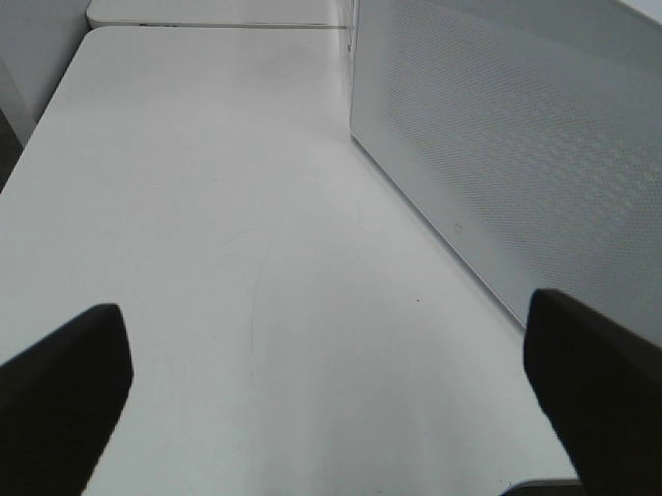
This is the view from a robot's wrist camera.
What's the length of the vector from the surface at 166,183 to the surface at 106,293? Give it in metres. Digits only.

0.13

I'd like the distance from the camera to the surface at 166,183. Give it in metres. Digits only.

0.51

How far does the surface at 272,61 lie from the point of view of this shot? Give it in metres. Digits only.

0.65

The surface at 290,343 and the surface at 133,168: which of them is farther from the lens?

surface at 133,168

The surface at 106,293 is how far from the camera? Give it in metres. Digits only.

0.42

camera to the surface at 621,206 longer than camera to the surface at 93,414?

Yes.

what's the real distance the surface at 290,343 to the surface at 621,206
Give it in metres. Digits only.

0.25

